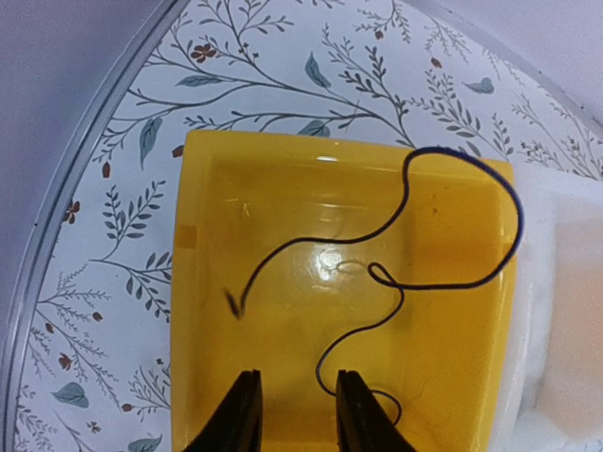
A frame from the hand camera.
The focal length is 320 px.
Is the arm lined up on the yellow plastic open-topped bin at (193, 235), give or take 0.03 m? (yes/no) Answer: no
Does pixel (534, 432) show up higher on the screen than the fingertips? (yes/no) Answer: no
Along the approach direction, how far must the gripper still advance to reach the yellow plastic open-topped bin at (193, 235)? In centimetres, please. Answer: 2.1 cm
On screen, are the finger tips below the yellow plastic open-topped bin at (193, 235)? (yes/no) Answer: yes
